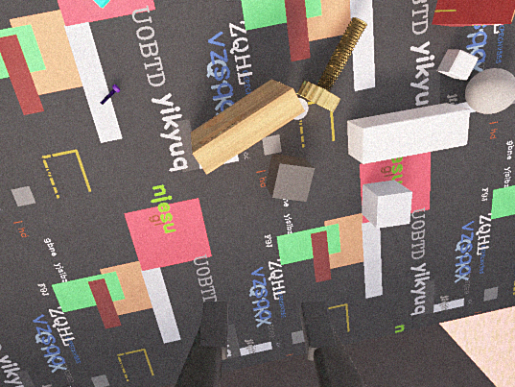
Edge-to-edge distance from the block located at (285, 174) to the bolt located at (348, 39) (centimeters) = 5.4
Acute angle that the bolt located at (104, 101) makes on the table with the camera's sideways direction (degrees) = 40
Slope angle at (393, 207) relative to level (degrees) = 0
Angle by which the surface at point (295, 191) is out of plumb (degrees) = 90
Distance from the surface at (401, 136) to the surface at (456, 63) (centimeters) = 8.5
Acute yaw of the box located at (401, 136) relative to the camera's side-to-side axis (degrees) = 7
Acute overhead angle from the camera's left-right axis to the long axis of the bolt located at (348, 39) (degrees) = 62
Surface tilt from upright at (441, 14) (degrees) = 18
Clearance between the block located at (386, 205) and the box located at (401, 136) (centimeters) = 3.8
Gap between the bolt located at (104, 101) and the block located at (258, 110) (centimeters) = 7.5
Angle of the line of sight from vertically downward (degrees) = 24
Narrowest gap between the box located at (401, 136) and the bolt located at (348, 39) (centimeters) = 2.8
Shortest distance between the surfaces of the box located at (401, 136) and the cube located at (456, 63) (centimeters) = 2.5
